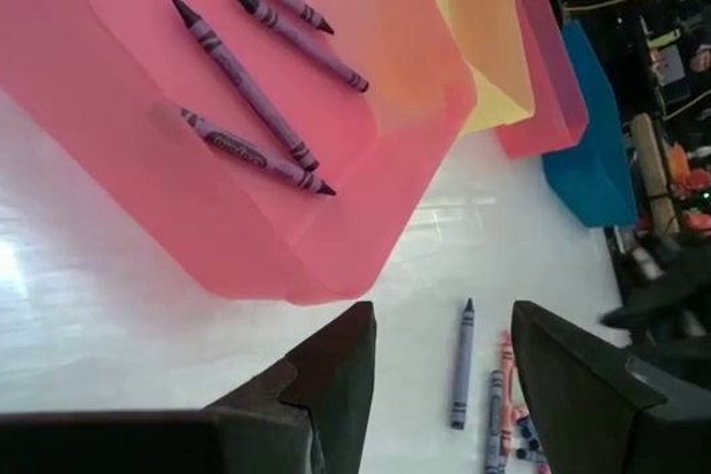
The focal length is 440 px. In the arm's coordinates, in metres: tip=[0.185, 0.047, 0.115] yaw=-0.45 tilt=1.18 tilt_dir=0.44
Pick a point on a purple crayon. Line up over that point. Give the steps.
Purple crayon: pixel (203, 33)
Going straight down, the gripper lands at: (194, 366)
Gap right in the picture ≈ -0.038 m, ignoring height (the point only appears right of the landing spot because of the viewpoint)
Gap up in the picture ≈ 0.131 m
Picture right, in the arm's axes = (cos(yaw), sin(yaw)) = (cos(-0.45), sin(-0.45)) = (0.900, -0.435)
Picture up, in the arm's axes = (-sin(yaw), cos(yaw)) = (0.435, 0.900)
Move = gap right * picture right + gap up * picture up = -0.038 * (0.900, -0.435) + 0.131 * (0.435, 0.900) = (0.023, 0.134) m
Target = tip + move = (0.185, 0.047) + (0.023, 0.134) = (0.208, 0.181) m
Length of the move = sqrt(0.023^2 + 0.134^2) = 0.136 m
Lined up before moving (within 0.02 m)? 0.136 >= 0.02, so no
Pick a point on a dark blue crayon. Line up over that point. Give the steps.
Dark blue crayon: pixel (467, 328)
Going straight down, the gripper lands at: (194, 366)
Gap right in the picture ≈ 0.191 m
Gap up in the picture ≈ 0.055 m
Picture right, in the arm's axes = (cos(yaw), sin(yaw)) = (cos(-0.45), sin(-0.45)) = (0.900, -0.435)
Picture up, in the arm's axes = (-sin(yaw), cos(yaw)) = (0.435, 0.900)
Move = gap right * picture right + gap up * picture up = 0.191 * (0.900, -0.435) + 0.055 * (0.435, 0.900) = (0.196, -0.034) m
Target = tip + move = (0.185, 0.047) + (0.196, -0.034) = (0.381, 0.013) m
Length of the move = sqrt(0.196^2 + (-0.034)^2) = 0.199 m
Lined up before moving (within 0.02 m)? 0.199 >= 0.02, so no
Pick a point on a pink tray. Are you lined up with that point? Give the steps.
Pink tray: pixel (97, 61)
Going straight down, the gripper lands at: (194, 366)
Gap right in the picture ≈ -0.074 m
Gap up in the picture ≈ 0.056 m
Picture right, in the arm's axes = (cos(yaw), sin(yaw)) = (cos(-0.45), sin(-0.45)) = (0.900, -0.435)
Picture up, in the arm's axes = (-sin(yaw), cos(yaw)) = (0.435, 0.900)
Move = gap right * picture right + gap up * picture up = -0.074 * (0.900, -0.435) + 0.056 * (0.435, 0.900) = (-0.042, 0.083) m
Target = tip + move = (0.185, 0.047) + (-0.042, 0.083) = (0.143, 0.130) m
Length of the move = sqrt((-0.042)^2 + 0.083^2) = 0.093 m
Lined up (within 0.02 m)? 0.093 >= 0.02, so no
